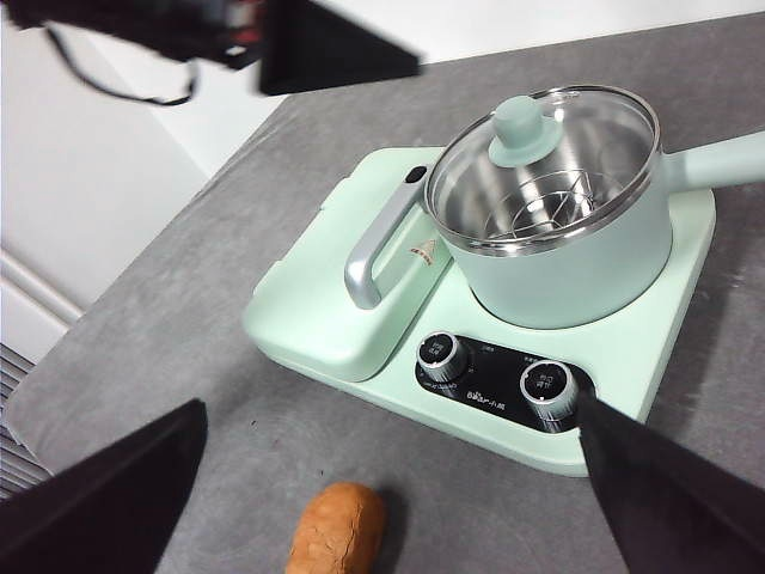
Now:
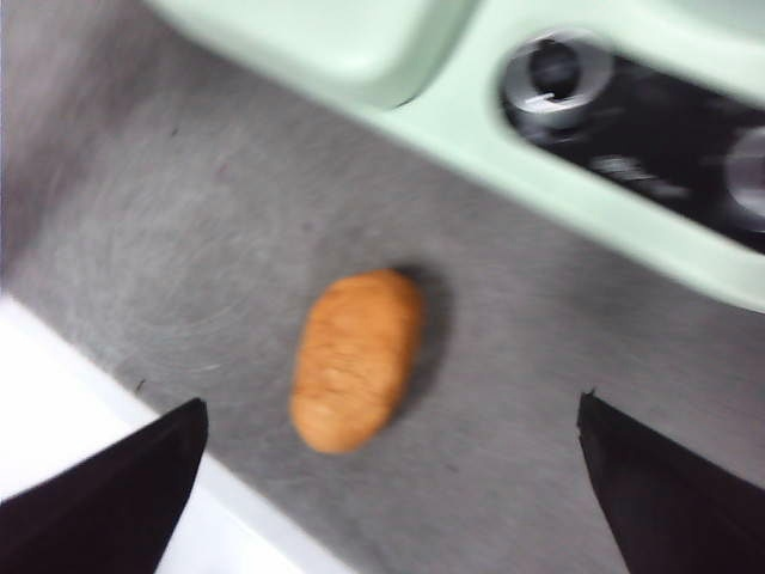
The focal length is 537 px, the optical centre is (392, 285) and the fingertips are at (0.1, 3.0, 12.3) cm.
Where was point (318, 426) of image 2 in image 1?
out of view
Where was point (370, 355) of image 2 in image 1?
[337, 531]
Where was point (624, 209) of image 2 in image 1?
[481, 419]
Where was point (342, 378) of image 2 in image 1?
[317, 549]
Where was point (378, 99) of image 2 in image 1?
[352, 375]
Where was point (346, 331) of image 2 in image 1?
[324, 516]
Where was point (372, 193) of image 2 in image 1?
[363, 444]
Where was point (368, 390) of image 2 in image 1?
[333, 557]
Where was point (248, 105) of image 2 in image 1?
[299, 401]
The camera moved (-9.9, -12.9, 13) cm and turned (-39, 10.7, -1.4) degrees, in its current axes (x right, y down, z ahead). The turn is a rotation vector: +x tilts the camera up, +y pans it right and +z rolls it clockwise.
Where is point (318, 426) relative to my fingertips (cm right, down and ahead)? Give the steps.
In image 1: out of view, so can't triangulate
Depth ≈ 24.5 cm
Right of the camera = (x - centre x) · depth / focal length = (318 - 392) · 24.5 / 537 = -3.4 cm
Down from the camera = (y - centre y) · depth / focal length = (426 - 285) · 24.5 / 537 = 6.4 cm
From the fingertips = (right, down, depth) - fingertips = (-3.4, 6.4, 24.5) - (0.1, 3.0, 12.3) = (-3.5, 3.4, 12.2) cm
Is that point where the fingertips would close? no
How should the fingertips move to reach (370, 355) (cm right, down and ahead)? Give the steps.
In image 1: (337, 531)
Lens distortion: small
With the camera's turn undone = (337, 531) rotated by (39, -10.7, 1.4) degrees = (234, 145)
Disparity in y = 145 - 355 = -210 px
Pixels from centre = 145 - 285 = -140 px
Depth = (focal length · move down - pixels from centre · move ahead) / disparity = (537 · (-12.9) - (-140) · 13) / (-210) = (-6927.3 - (-1820)) / (-210) = -5107.3 / (-210) = 24.3 cm
Right of the camera = (x - centre x) · depth / focal length = (370 - 392) · 24.3 / 537 = -1.0 cm
Down from the camera = (y - centre y) · depth / focal length = (355 - 285) · 24.3 / 537 = 3.2 cm
From the fingertips = (right, down, depth) - fingertips = (-1.0, 3.2, 24.3) - (0.1, 3.0, 12.3) = (-1.1, 0.2, 12.0) cm
Is that point where the fingertips would close? no
